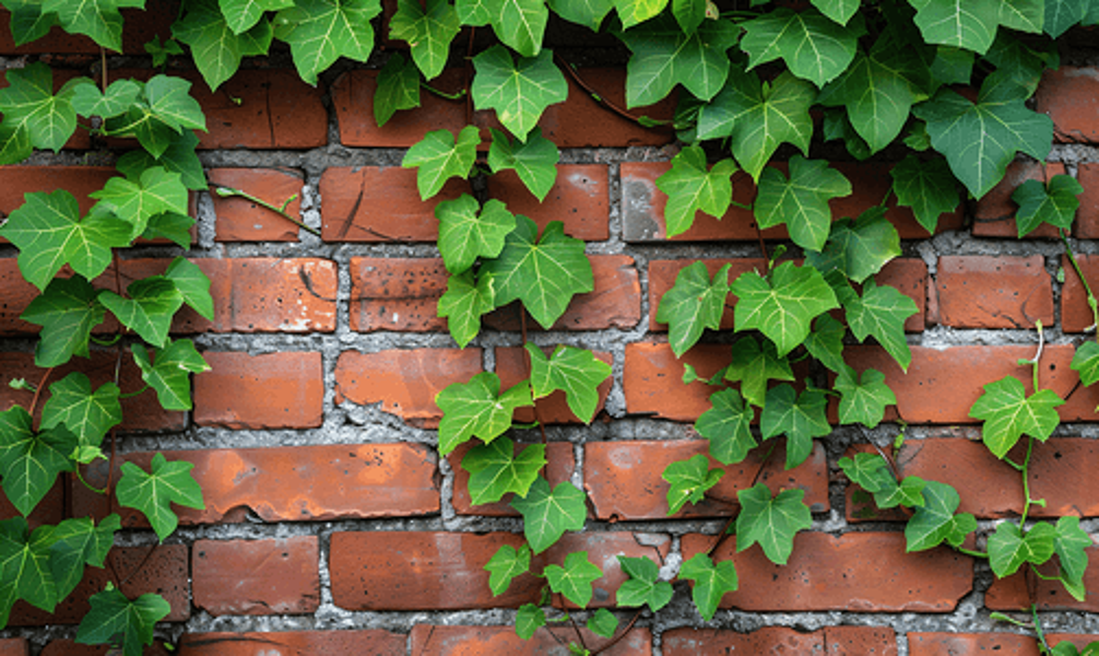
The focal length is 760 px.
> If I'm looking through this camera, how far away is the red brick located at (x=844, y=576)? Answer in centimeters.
~57.3 centimeters
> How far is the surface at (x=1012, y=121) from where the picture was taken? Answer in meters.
~0.543 meters
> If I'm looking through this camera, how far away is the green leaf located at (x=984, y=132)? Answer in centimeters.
~54.3 centimeters
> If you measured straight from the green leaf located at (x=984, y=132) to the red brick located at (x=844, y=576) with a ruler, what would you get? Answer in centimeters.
~33.8 centimeters
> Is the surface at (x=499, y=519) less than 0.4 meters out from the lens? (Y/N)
N
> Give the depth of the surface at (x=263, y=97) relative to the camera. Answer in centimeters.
~56.6 centimeters
